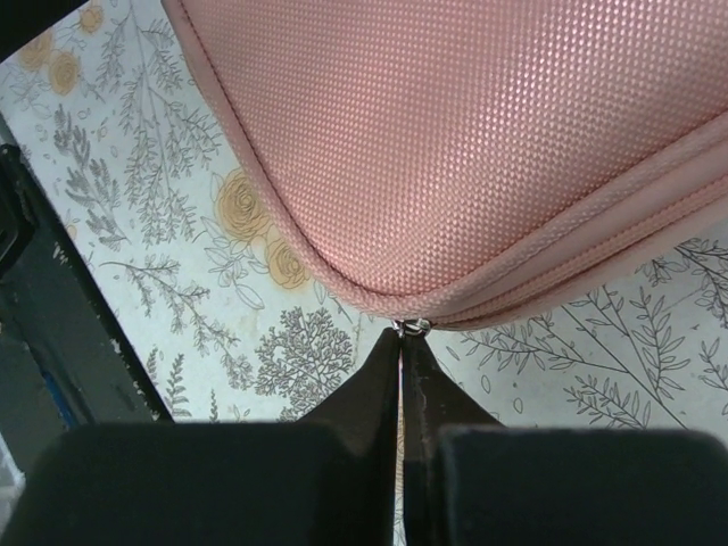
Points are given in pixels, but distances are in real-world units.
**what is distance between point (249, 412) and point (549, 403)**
Roughly 14.9 cm.

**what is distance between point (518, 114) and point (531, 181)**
Roughly 1.4 cm.

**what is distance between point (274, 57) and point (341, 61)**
Roughly 1.9 cm.

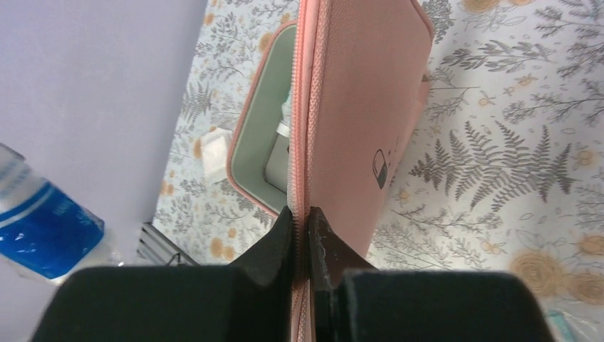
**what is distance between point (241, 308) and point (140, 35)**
Roughly 79.0 cm.

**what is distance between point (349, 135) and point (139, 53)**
Roughly 69.4 cm.

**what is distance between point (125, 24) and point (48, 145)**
Roughly 29.1 cm.

